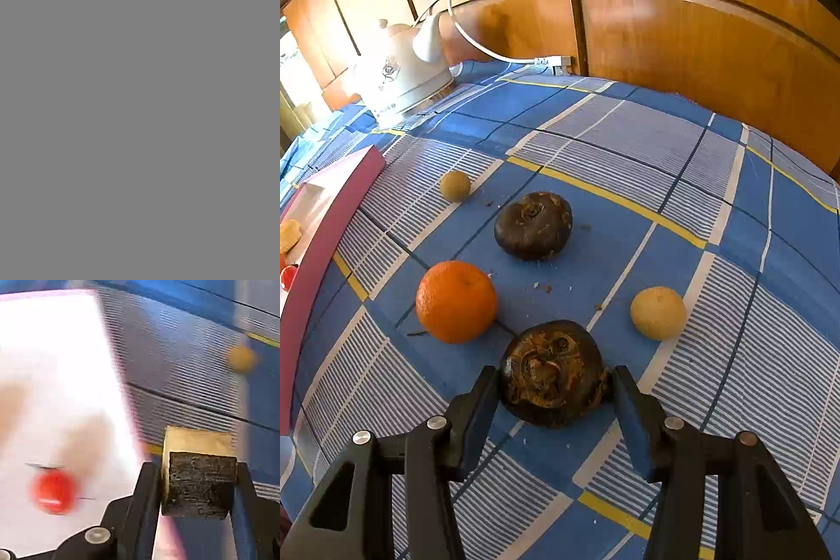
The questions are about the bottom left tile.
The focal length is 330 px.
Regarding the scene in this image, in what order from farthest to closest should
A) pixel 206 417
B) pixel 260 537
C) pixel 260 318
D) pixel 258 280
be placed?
pixel 258 280 → pixel 260 318 → pixel 206 417 → pixel 260 537

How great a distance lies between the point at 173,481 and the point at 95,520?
98 millimetres

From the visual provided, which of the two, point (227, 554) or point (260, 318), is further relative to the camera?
point (260, 318)

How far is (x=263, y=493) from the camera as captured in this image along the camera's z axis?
0.726 ft

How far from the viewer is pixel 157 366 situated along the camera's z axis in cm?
26.6

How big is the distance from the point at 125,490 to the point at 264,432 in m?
0.123

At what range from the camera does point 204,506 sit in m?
0.109

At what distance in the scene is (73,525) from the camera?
0.185 m

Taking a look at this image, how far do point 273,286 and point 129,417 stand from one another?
0.985 feet

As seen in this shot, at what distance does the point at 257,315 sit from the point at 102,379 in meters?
0.202

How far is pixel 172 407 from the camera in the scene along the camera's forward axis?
0.812ft

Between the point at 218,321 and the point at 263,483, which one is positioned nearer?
the point at 263,483

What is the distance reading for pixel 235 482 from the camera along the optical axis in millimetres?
105

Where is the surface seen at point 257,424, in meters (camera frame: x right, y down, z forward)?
(0.094, 0.004, 0.255)

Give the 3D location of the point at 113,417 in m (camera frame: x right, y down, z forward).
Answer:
(-0.017, -0.001, 0.218)

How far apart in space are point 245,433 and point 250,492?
158 millimetres

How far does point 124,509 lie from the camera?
0.319 ft

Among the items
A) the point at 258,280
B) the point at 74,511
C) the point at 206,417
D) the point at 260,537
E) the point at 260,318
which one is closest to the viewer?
the point at 260,537

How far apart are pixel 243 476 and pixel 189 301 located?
253 mm

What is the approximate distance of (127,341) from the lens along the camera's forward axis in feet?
0.896

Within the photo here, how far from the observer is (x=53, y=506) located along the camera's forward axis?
174 millimetres

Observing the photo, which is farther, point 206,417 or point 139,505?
point 206,417

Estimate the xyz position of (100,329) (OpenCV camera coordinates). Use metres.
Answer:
(-0.029, -0.065, 0.233)
